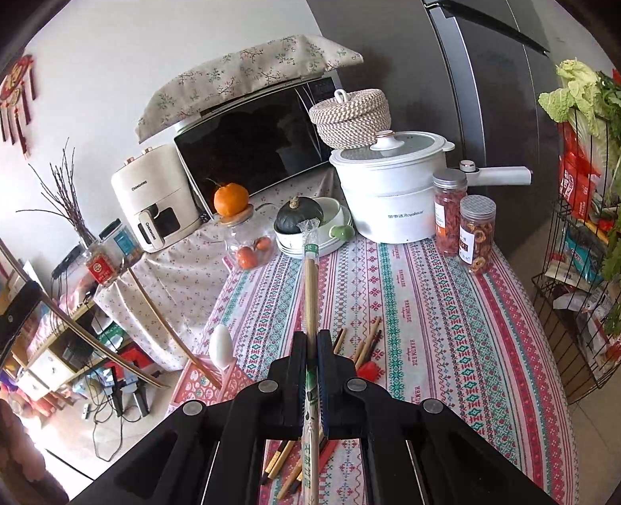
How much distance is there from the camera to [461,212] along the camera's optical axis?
0.307 meters

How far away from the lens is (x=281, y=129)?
0.584 m

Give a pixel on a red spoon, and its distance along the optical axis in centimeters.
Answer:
(369, 370), 27.2 centimeters

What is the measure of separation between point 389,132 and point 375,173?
4.60 inches

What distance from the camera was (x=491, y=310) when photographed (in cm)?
27.4

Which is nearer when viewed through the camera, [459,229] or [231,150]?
[459,229]

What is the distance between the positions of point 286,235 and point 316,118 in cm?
24.9

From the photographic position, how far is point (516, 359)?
0.200 metres

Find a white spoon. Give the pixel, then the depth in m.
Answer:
[221,343], 0.236 m

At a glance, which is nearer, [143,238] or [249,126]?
[249,126]

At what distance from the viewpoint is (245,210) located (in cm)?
52.7

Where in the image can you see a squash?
(293,212)

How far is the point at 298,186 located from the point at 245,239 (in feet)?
0.825

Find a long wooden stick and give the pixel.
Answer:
(168,330)

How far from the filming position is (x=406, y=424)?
0.190 feet

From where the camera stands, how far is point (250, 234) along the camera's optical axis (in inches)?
21.41

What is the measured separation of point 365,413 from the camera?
6.2 centimetres

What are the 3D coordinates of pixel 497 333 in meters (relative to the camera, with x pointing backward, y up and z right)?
(-0.242, -0.101, 0.249)

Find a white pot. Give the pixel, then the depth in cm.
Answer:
(391, 194), 38.7 cm

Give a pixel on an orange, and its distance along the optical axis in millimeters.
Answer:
(231,200), 500 millimeters

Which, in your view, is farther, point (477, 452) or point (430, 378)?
point (430, 378)

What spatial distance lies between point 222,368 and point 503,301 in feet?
1.284

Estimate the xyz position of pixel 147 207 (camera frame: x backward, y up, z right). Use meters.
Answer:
(-0.575, 0.138, -0.459)
